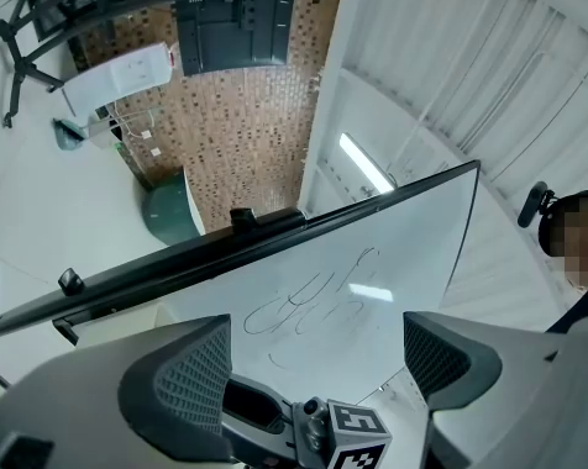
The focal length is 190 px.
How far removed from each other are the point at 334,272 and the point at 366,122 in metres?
2.371

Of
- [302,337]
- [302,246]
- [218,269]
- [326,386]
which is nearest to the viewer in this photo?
[218,269]

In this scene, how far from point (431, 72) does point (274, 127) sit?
1.931 m

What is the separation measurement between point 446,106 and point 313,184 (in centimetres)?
283.2

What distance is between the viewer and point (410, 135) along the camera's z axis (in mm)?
1390

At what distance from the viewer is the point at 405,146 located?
5.218ft

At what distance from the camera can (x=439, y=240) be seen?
0.377m

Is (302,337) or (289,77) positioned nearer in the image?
(302,337)

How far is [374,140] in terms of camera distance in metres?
1.945

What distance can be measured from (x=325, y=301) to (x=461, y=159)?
5.559 feet

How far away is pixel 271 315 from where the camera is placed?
0.239 metres

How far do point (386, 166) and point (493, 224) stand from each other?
1320 millimetres

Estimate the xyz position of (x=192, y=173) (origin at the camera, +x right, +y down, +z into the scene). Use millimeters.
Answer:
(-1387, -796, 2326)

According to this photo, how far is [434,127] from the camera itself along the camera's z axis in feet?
4.084

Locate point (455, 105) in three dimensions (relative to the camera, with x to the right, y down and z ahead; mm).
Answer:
(1324, -1092, 995)

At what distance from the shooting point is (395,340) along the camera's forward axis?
53.6 centimetres

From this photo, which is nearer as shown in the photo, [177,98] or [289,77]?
[177,98]

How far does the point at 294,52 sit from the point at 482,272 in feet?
9.871

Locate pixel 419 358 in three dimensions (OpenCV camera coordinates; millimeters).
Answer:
(51, 55, 61)

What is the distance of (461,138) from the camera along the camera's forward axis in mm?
1083

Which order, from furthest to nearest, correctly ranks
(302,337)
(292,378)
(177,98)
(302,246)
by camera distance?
(177,98) → (292,378) → (302,337) → (302,246)

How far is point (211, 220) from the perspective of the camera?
3345 millimetres

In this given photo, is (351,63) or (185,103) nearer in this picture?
(185,103)
